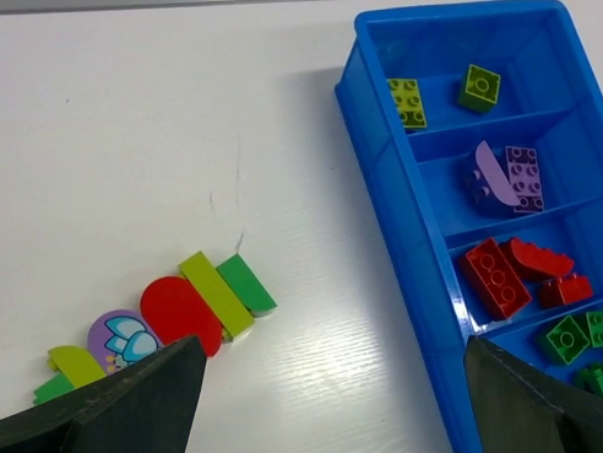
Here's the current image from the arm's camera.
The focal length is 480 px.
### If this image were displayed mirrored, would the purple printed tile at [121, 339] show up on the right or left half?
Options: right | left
right

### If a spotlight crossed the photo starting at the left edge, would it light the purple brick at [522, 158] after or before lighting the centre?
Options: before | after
after

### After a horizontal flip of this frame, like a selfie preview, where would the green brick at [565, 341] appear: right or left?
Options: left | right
left

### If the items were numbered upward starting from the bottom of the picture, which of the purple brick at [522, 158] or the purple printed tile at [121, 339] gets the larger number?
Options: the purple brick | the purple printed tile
the purple brick

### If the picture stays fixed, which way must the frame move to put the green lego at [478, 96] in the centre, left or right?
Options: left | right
right

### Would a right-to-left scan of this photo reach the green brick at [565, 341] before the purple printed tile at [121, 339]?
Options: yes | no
yes

